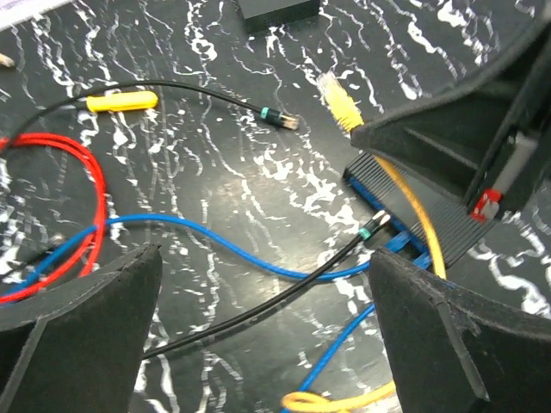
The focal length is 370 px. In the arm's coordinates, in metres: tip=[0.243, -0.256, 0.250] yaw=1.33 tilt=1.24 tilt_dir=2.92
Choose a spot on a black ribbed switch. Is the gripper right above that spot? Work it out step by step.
Black ribbed switch: pixel (264, 16)
Going straight down, the gripper lands at: (278, 311)
Offset right in the picture ~ -0.014 m
Offset up in the picture ~ 0.357 m
Picture right, in the arm's axes = (cos(yaw), sin(yaw)) = (cos(1.33), sin(1.33)) = (0.238, 0.971)
Picture up, in the arm's axes = (-sin(yaw), cos(yaw)) = (-0.971, 0.238)
Move = offset right * picture right + offset up * picture up = -0.014 * (0.238, 0.971) + 0.357 * (-0.971, 0.238) = (-0.350, 0.071) m
New position = tip + move = (0.243, -0.256) + (-0.350, 0.071) = (-0.107, -0.185) m
Length of the move = sqrt((-0.350)**2 + 0.071**2) = 0.357 m
Lined up (within 0.02 m)? 0.357 >= 0.02, so no
